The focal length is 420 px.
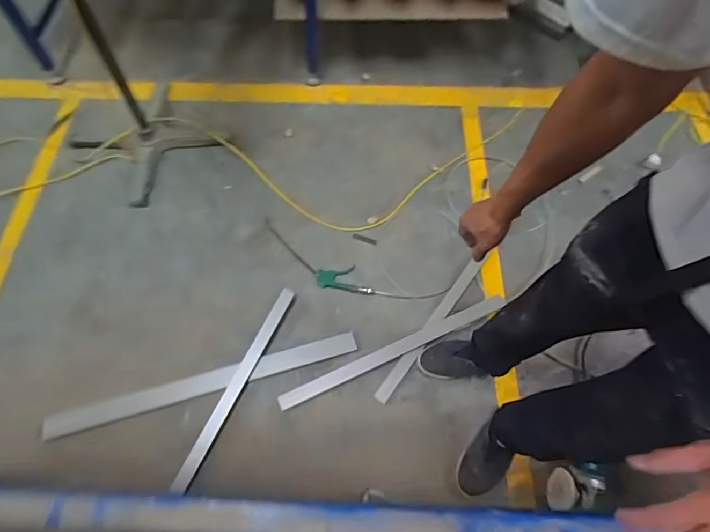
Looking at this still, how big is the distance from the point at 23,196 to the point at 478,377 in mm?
1570

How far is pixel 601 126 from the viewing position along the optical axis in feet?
1.46

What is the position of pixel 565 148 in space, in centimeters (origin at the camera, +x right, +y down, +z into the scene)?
(22.8, -12.9, 48.1)

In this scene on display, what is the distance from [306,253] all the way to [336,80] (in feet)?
2.60

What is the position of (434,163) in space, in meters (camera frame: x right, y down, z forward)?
(0.276, -0.361, 1.511)

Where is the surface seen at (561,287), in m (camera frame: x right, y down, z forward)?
(0.329, 0.035, 0.706)

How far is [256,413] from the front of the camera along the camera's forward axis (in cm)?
109.6

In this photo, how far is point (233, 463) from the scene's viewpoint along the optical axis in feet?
3.34

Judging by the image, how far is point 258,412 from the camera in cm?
109.7

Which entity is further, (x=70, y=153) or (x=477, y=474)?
(x=70, y=153)

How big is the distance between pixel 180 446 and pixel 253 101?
4.088 feet

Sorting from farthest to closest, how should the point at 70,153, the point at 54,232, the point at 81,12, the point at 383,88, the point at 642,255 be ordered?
the point at 383,88 > the point at 70,153 > the point at 54,232 > the point at 81,12 > the point at 642,255

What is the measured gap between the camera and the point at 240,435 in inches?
41.64

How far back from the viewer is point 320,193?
143.6cm

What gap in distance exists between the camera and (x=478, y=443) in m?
1.09

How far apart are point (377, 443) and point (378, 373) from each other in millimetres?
179

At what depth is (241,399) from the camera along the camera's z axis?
43.53 inches

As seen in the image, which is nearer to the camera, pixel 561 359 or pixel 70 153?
pixel 561 359

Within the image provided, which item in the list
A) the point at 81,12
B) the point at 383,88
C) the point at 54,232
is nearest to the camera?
the point at 81,12

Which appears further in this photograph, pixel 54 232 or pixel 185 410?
pixel 54 232

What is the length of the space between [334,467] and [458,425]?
346mm

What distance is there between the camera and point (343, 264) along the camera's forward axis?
1329 mm

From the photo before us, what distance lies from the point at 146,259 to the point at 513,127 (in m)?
1.37
